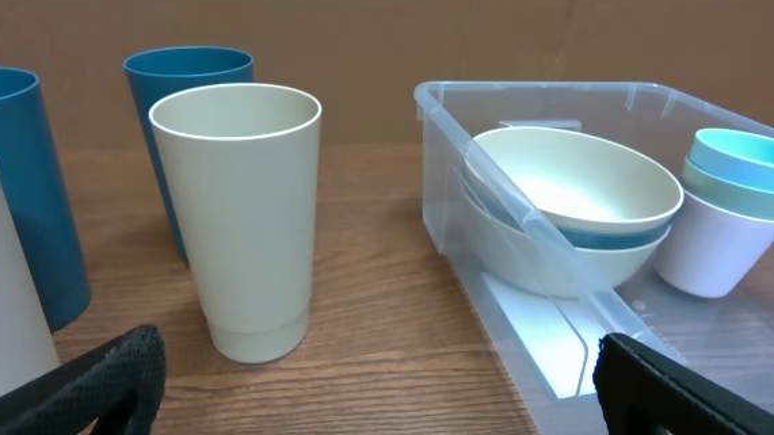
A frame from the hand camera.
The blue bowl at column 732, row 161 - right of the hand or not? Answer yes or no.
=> Yes.
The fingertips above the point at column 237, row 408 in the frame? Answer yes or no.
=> Yes.
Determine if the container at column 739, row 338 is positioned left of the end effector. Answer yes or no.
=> No.
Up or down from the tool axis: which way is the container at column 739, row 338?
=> Down.
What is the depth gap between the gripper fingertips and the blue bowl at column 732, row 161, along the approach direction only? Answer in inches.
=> 8.4in.
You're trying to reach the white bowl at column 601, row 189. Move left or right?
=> Right.
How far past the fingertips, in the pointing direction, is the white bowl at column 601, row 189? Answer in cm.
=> 29.5cm.
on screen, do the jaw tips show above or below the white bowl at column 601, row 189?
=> Below.
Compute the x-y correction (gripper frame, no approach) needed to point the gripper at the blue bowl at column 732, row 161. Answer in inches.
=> Right: 9.6in, then down: 1.7in.
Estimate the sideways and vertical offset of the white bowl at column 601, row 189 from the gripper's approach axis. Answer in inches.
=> Right: 7.9in, then down: 4.1in.
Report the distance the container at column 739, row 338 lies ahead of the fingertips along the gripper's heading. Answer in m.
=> 0.180m.
